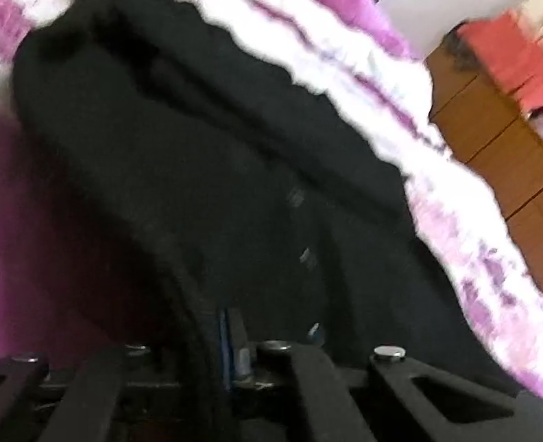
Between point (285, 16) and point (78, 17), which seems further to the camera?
point (285, 16)

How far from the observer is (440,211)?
0.67 metres

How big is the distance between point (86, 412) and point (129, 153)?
7.56 inches

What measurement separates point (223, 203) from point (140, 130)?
0.200ft

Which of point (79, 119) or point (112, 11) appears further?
point (112, 11)

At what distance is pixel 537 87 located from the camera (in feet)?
7.06

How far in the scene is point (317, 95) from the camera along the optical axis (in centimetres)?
58.0

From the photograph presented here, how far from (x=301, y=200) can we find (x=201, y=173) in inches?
3.54

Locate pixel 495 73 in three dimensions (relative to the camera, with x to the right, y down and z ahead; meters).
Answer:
(1.142, -0.720, 2.329)

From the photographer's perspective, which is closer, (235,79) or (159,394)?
(159,394)

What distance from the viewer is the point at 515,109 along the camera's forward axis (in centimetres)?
210.4

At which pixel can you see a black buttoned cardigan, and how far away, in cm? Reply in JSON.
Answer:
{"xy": [210, 155], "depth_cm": 30.9}

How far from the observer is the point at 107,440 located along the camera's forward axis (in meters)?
0.07

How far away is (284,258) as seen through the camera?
11.74 inches

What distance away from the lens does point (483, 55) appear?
2.38m

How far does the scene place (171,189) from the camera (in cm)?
25.7

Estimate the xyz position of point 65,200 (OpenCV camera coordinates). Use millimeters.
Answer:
(-84, -8, 198)

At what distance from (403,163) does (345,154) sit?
0.23m
